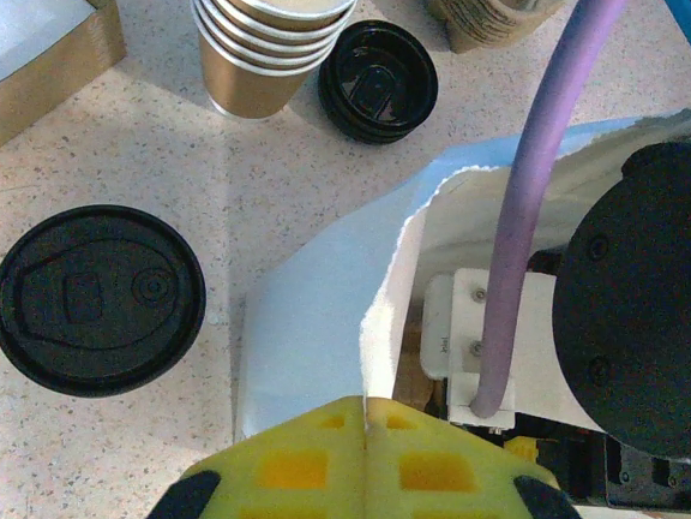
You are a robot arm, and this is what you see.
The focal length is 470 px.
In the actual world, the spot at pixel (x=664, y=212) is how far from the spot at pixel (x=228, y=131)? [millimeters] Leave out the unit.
311
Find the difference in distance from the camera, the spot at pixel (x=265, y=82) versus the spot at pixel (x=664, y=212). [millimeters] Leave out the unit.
193
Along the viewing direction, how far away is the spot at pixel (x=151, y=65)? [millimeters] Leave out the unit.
338
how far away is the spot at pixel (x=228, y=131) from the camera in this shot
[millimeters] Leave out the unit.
347
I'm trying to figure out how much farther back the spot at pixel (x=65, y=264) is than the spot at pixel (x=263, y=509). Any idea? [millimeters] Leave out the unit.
146
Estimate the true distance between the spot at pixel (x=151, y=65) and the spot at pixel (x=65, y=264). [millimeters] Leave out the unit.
196
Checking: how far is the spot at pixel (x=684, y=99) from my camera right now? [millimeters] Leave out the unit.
531
